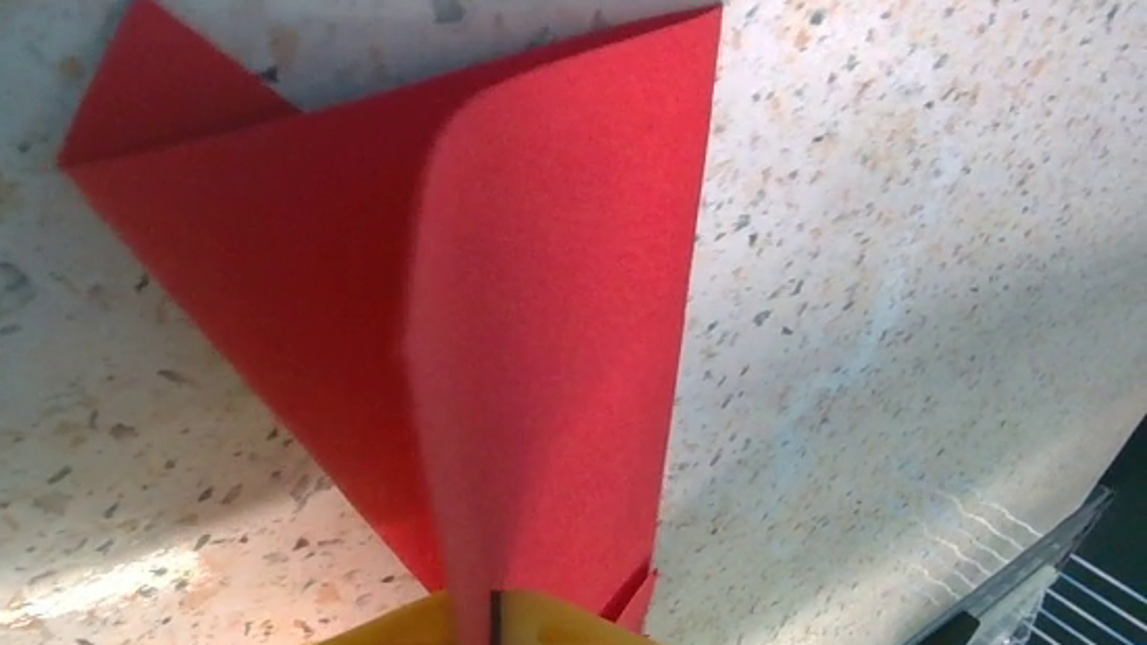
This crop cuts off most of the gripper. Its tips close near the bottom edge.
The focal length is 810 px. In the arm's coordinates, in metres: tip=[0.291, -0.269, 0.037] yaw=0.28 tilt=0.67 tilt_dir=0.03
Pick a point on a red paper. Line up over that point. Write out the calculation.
Red paper: pixel (436, 267)
Where the gripper would land: (372, 491)
Gap right in the image ≈ 0.006 m
Gap up in the image ≈ 0.039 m
Image right, in the arm's axes = (cos(yaw), sin(yaw)) = (cos(0.28), sin(0.28)) = (0.961, 0.276)
Image up, in the arm's axes = (-sin(yaw), cos(yaw)) = (-0.276, 0.961)
Move = gap right × image right + gap up × image up = 0.006 × (0.961, 0.276) + 0.039 × (-0.276, 0.961) = (-0.005, 0.039) m
Goal = tip + move = (0.291, -0.269) + (-0.005, 0.039) = (0.286, -0.230) m
Distance to move = √((-0.005)² + 0.039²) = 0.039 m
Lined up before moving (within 0.02 m)? 0.039 ≥ 0.02, so no
